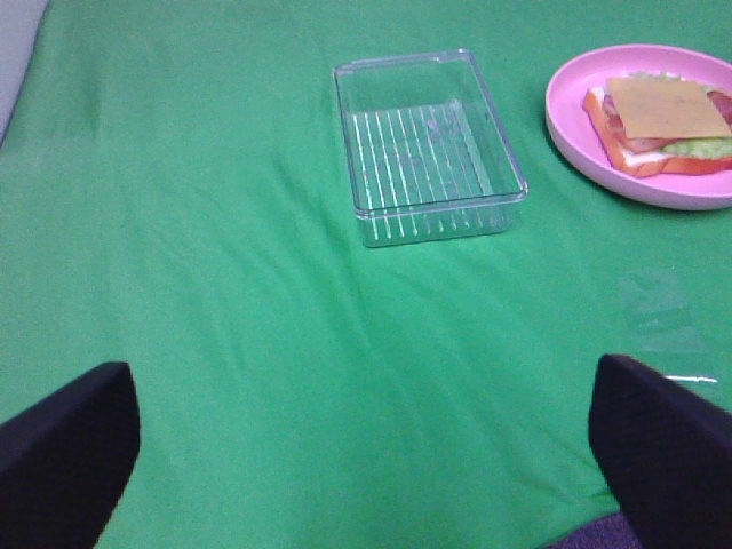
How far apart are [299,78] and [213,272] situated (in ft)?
0.854

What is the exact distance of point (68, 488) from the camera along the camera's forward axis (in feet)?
0.309

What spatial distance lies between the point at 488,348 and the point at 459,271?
0.224 feet

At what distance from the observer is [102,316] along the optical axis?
425 millimetres

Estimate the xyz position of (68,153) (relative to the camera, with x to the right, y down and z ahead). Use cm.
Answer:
(-28.1, -9.1, 54.2)

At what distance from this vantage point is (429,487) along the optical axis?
340mm

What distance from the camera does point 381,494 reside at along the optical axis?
339 millimetres

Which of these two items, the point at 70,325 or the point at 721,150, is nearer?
the point at 70,325

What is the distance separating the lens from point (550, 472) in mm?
344

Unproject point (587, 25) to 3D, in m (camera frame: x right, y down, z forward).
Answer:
(0.252, -0.252, 0.642)

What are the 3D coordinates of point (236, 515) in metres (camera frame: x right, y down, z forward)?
(-0.075, 0.157, 0.335)

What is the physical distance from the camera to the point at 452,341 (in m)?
0.401

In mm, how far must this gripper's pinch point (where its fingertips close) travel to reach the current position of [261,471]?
260

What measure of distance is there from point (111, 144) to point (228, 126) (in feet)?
0.366

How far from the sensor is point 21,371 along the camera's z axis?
1.312ft

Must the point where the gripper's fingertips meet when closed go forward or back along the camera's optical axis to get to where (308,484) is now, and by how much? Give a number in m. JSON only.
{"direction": "forward", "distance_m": 0.224}

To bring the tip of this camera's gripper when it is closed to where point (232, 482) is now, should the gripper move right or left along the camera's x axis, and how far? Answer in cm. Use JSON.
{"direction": "left", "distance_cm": 8.0}

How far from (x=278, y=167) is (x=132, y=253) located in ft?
0.481

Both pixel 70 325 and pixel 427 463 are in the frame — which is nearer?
pixel 427 463

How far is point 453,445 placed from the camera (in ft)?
1.166

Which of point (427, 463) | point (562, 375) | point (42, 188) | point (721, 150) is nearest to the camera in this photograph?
point (427, 463)

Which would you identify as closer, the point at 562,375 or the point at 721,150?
the point at 562,375

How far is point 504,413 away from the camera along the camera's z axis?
367mm

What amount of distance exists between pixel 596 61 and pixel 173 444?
1.673 feet

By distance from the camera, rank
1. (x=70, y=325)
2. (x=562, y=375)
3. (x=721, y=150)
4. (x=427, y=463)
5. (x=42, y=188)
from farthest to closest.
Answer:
(x=42, y=188) > (x=721, y=150) > (x=70, y=325) > (x=562, y=375) > (x=427, y=463)

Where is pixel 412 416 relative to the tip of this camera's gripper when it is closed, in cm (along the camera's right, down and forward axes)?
(3.2, 7.7, 24.7)

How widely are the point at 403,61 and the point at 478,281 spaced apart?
0.239 meters
